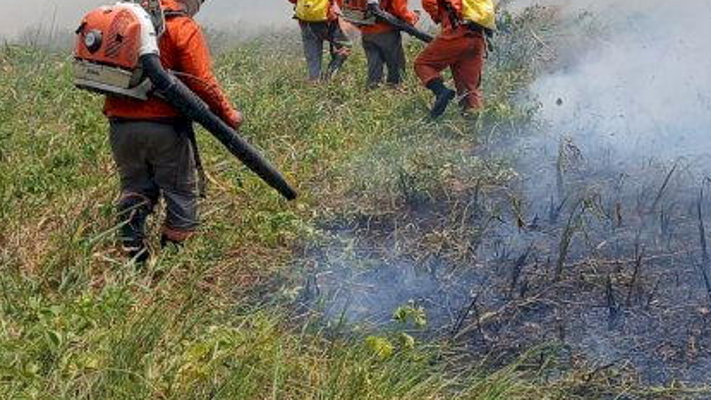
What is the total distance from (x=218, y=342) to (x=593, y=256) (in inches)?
105

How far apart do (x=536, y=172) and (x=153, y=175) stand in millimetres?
2981

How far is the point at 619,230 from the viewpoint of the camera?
6266 millimetres

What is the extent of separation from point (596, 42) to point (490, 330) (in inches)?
353

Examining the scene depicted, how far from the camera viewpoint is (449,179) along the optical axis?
738cm

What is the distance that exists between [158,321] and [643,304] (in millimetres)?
2449

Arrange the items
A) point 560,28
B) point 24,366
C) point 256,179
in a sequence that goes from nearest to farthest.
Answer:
point 24,366 < point 256,179 < point 560,28

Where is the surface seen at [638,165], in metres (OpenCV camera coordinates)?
(1.99, -0.25, 7.65)

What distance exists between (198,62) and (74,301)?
1857mm

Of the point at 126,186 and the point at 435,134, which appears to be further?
the point at 435,134

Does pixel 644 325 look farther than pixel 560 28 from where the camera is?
No

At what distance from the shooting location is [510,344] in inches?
193

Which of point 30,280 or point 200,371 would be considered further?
point 30,280

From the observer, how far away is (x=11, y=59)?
14.5 metres

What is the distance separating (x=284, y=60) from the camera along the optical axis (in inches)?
582

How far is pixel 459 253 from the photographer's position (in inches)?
240

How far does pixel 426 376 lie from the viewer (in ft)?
14.6

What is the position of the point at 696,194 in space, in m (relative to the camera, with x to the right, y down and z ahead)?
(2.14, -0.04, 6.85)

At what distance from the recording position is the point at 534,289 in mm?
5488

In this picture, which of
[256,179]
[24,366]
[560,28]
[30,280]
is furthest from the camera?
[560,28]

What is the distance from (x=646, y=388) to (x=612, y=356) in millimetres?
333

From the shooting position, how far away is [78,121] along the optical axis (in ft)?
29.2

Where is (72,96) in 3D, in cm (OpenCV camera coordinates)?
(-282, -103, 1044)
